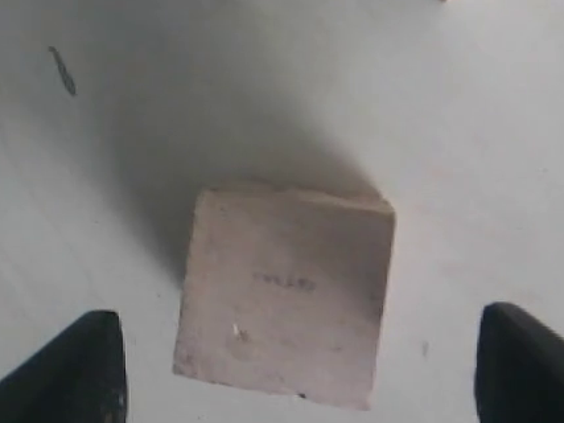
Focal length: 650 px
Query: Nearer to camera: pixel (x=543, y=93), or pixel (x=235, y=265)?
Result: Pixel (x=235, y=265).
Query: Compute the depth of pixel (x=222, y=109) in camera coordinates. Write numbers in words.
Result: Seventeen centimetres.
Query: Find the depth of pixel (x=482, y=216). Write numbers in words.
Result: Sixteen centimetres.
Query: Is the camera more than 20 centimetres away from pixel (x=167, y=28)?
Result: Nope.
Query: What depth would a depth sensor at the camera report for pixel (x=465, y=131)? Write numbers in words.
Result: Sixteen centimetres.
